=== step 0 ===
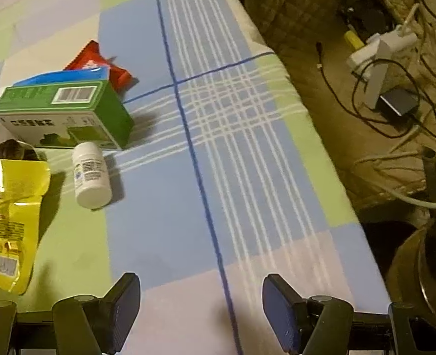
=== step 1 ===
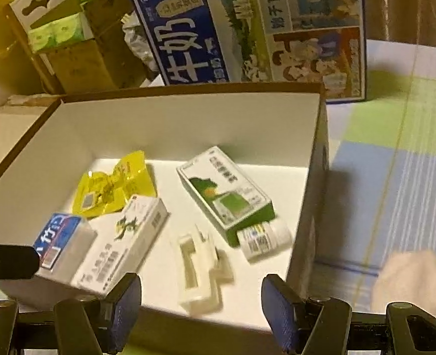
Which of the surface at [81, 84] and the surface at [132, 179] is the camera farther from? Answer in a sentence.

The surface at [81, 84] is deeper.

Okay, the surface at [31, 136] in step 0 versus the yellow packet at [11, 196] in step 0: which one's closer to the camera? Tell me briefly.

Going with the yellow packet at [11, 196] in step 0.

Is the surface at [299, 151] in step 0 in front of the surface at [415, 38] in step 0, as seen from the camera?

yes

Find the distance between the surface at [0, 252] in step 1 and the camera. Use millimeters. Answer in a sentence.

The depth is 170 mm.

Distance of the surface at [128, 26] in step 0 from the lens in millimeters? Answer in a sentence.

The surface at [128, 26] in step 0 sits about 392 mm away.

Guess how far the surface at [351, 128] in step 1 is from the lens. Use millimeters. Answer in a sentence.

That's 466 mm.

